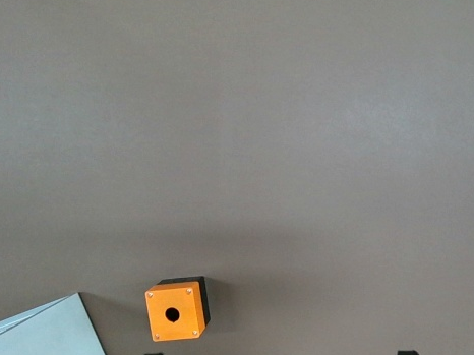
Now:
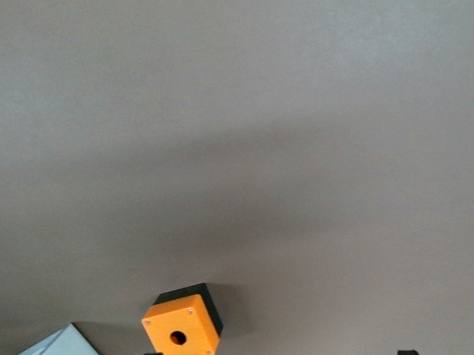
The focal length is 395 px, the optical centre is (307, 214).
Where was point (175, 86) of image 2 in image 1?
[219, 110]
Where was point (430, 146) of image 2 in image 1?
[408, 192]
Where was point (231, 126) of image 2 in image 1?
[255, 148]
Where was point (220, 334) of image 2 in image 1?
[206, 323]
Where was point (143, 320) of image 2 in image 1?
[146, 293]
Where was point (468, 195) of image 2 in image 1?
[434, 237]
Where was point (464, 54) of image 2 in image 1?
[441, 126]
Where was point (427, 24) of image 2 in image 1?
[416, 100]
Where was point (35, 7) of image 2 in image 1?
[130, 37]
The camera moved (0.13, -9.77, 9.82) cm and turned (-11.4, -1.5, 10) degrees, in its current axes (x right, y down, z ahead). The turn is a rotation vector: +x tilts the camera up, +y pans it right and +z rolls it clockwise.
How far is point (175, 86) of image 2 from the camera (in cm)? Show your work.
In image 1: (219, 110)
Lens distortion: small
Corrected for the turn = (219, 110) rotated by (11.4, 1.5, -10) degrees = (199, 39)
Shift in y = 39 - 86 = -47 px
Pixels from centre = 39 - 214 = -175 px
Depth = (focal length · move down - pixels from centre · move ahead) / shift = (395 · (-9.77) - (-175) · 9.82) / (-47) = (-3859.15 - (-1718.5)) / (-47) = -2140.65 / (-47) = 45.5 cm
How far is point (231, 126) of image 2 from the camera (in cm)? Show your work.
In image 1: (255, 148)
Lens distortion: small
Corrected for the turn = (255, 148) rotated by (11.4, 1.5, -10) degrees = (245, 74)
Shift in y = 74 - 126 = -52 px
Pixels from centre = 74 - 214 = -140 px
Depth = (focal length · move down - pixels from centre · move ahead) / shift = (395 · (-9.77) - (-140) · 9.82) / (-52) = (-3859.15 - (-1374.8)) / (-52) = -2484.35 / (-52) = 47.8 cm
